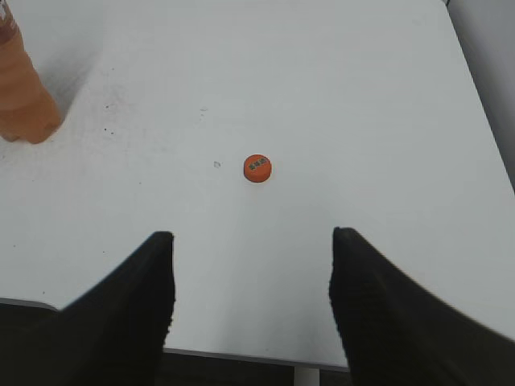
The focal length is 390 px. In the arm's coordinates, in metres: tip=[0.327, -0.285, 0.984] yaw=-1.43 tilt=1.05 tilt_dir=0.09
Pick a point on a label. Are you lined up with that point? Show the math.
Label: at (8, 24)
Going straight down, the gripper lands at: (223, 382)
Gap right in the picture ≈ -0.194 m
Gap up in the picture ≈ 0.254 m
Picture right, in the arm's axes = (cos(yaw), sin(yaw)) = (cos(-1.43), sin(-1.43)) = (0.140, -0.990)
Picture up, in the arm's axes = (-sin(yaw), cos(yaw)) = (0.990, 0.140)
Move = gap right × picture right + gap up × picture up = -0.194 × (0.140, -0.990) + 0.254 × (0.990, 0.140) = (0.224, 0.228) m
New position = tip + move = (0.327, -0.285) + (0.224, 0.228) = (0.551, -0.057) m
Length of the move = √(0.224² + 0.228²) = 0.320 m
Lined up (within 0.02 m)? 0.320 ≥ 0.02, so no
